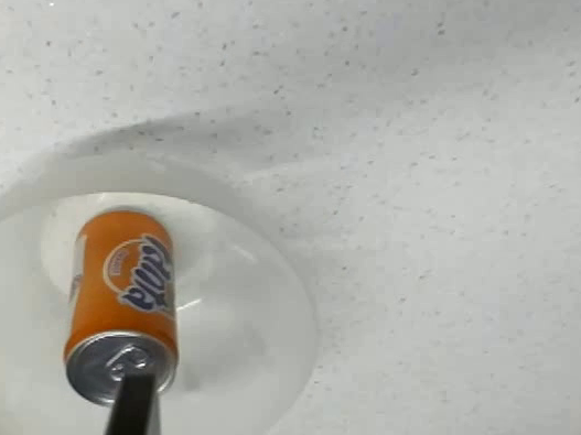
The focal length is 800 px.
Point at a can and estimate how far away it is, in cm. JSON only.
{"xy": [124, 265], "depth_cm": 41.4}
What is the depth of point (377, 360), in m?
0.56
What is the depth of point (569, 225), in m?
0.49
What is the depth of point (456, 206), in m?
0.47
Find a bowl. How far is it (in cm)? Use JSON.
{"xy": [250, 348], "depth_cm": 48.7}
